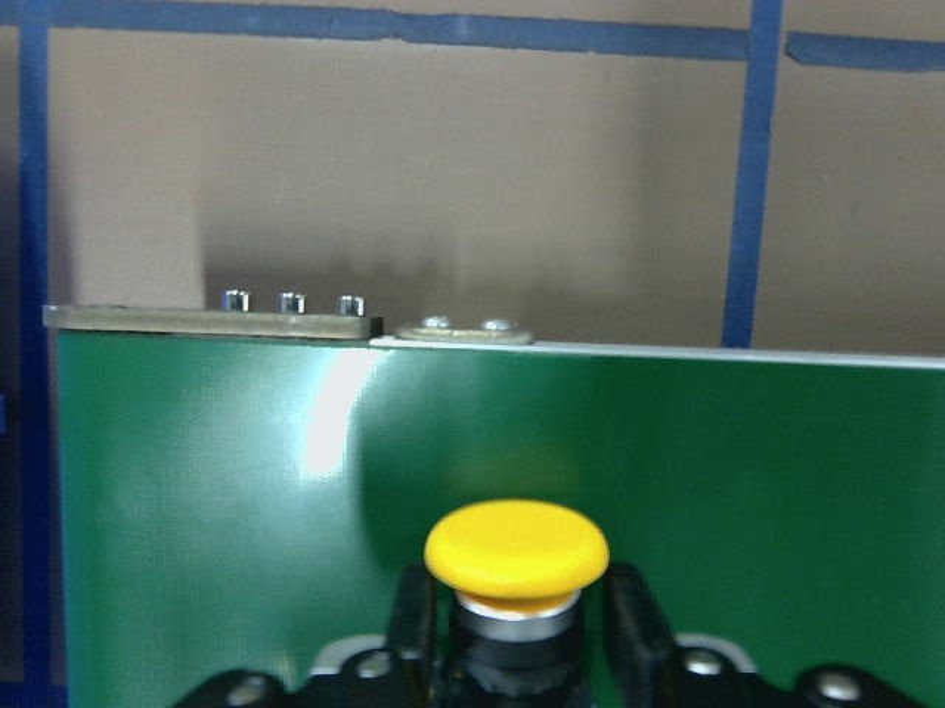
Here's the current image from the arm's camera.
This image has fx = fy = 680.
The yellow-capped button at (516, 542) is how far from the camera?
~14.9 cm
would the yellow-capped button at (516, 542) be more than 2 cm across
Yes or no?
yes
